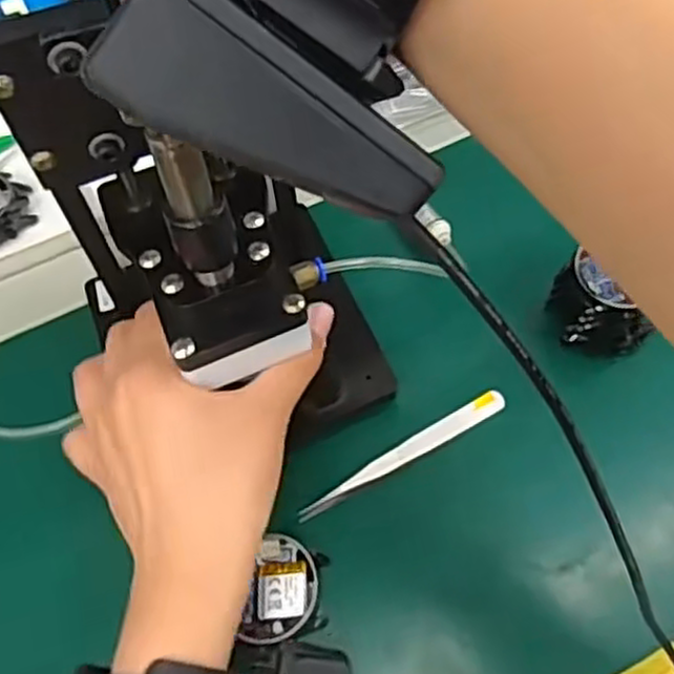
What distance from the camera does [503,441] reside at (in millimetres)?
396

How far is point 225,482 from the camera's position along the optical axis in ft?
1.012

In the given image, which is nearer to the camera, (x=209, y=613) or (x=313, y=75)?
(x=313, y=75)

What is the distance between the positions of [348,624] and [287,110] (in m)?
0.270

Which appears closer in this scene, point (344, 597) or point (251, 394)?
point (251, 394)

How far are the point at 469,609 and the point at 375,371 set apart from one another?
115 mm

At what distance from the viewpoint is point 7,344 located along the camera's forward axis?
0.444 metres

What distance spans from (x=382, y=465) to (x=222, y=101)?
0.268 meters

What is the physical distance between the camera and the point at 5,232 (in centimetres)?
44.7

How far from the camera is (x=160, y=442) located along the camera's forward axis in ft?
1.016

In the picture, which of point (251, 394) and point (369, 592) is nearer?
point (251, 394)

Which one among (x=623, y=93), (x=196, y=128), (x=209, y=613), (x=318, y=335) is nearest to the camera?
(x=623, y=93)

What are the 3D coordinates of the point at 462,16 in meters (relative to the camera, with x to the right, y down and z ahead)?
(0.022, -0.057, 0.132)

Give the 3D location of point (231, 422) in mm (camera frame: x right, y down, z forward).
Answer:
(-41, 32, 313)

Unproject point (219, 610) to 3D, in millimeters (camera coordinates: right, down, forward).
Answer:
(-42, 97, 297)

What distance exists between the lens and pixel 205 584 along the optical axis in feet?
0.976

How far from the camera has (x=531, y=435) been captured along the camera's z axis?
0.396m

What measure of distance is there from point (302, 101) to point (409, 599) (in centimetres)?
27.3

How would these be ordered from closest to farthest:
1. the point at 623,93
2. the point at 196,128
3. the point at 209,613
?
1. the point at 623,93
2. the point at 196,128
3. the point at 209,613

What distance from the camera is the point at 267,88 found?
5.82 inches

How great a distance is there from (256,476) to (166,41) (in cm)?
20.6

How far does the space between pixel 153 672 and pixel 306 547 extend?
0.337 feet

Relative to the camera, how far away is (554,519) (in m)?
0.382
